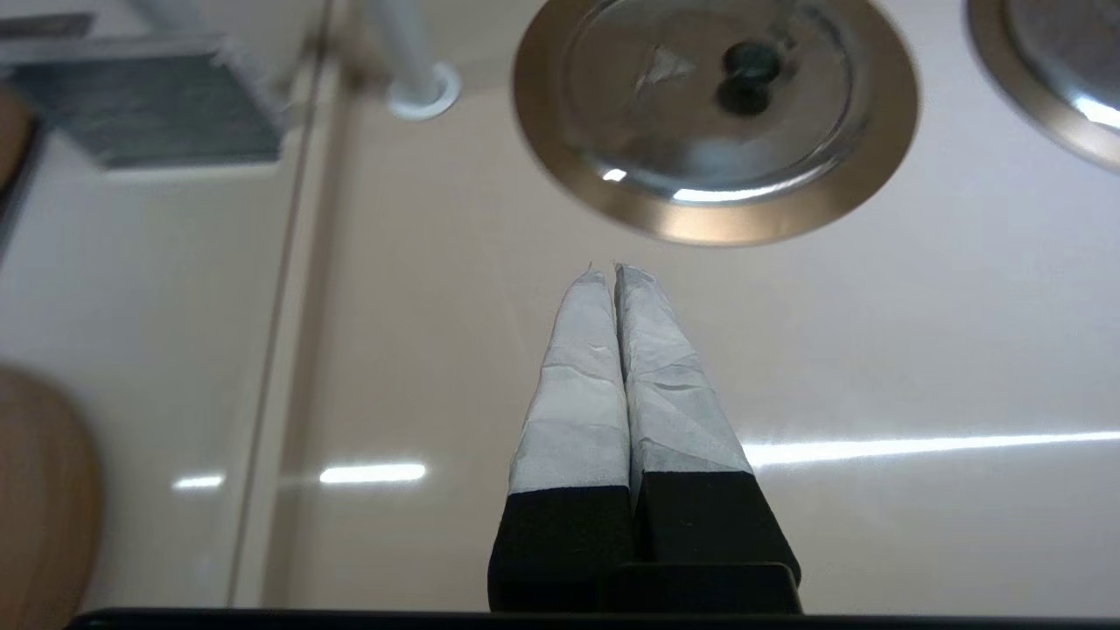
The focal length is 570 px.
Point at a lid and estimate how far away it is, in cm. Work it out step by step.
Position in the image: (702, 103)
Edges: (521, 122), (914, 122)
Apparent size = 914 - 521 = 393 px
True size ~ 28.8 cm
Depth = focal length * true size / apparent size = 570 * 28.8 / 393 = 41.8 cm
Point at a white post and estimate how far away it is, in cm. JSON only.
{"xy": [425, 86], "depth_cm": 43.3}
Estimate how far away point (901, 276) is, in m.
0.367
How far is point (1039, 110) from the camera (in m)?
0.400
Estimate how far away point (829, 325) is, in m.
0.359
